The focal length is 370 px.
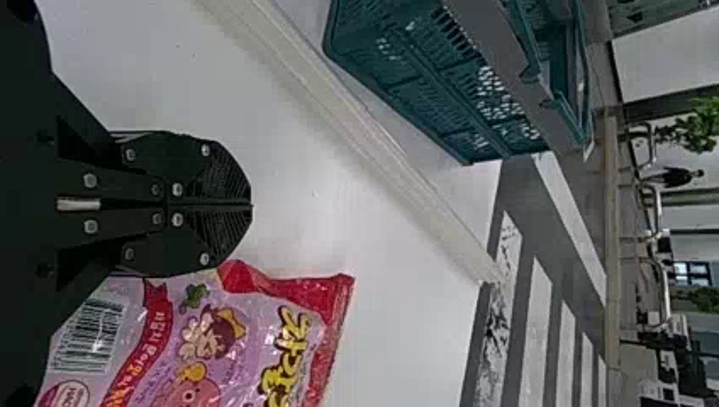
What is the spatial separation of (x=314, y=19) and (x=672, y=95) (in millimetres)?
11848

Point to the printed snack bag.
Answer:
(236,348)

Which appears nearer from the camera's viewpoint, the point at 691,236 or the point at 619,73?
the point at 619,73

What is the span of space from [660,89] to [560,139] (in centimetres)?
1137.1

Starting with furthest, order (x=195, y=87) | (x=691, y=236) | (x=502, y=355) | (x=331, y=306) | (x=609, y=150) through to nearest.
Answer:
(x=691, y=236) → (x=609, y=150) → (x=502, y=355) → (x=331, y=306) → (x=195, y=87)

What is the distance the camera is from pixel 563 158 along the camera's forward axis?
427.7cm

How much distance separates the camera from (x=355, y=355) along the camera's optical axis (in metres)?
0.340

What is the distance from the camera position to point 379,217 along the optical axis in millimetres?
384

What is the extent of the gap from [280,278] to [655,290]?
10868 millimetres

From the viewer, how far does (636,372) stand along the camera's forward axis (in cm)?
521.3

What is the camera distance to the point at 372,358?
0.357m

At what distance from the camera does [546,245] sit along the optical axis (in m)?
3.445

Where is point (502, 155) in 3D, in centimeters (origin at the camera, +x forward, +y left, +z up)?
(49.6, -18.5, 6.3)

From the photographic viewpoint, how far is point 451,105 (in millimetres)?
404

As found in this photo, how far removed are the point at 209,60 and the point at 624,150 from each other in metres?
9.500

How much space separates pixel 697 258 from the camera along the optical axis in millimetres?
11058

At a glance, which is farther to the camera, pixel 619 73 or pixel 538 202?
pixel 619 73

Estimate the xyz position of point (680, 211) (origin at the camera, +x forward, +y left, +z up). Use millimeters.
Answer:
(10767, -9307, -273)
